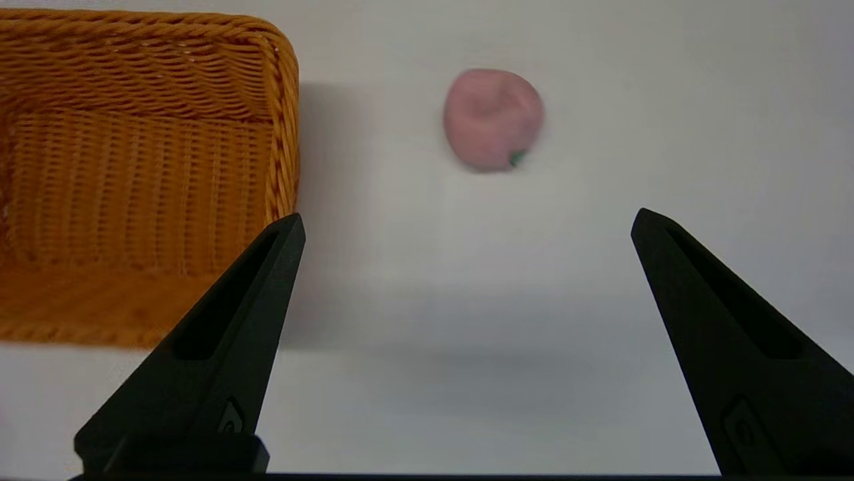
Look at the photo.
[request] Tell me the width of the pink peach near [494, 118] in the real world.
[reply] Around 67mm
[request] Hey, which is nearer the camera, the pink peach near [494, 118] or the orange-brown wicker basket near [134, 180]?
[reply] The pink peach
